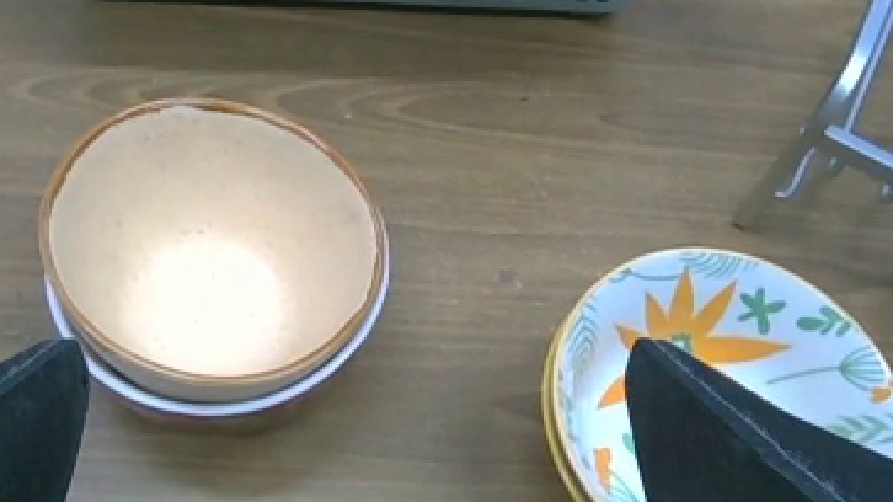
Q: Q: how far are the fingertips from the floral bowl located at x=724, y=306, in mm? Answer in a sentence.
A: Right now, the floral bowl located at x=724, y=306 is 240 mm from the gripper tips.
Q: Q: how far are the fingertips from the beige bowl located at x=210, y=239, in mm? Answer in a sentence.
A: Right now, the beige bowl located at x=210, y=239 is 229 mm from the gripper tips.
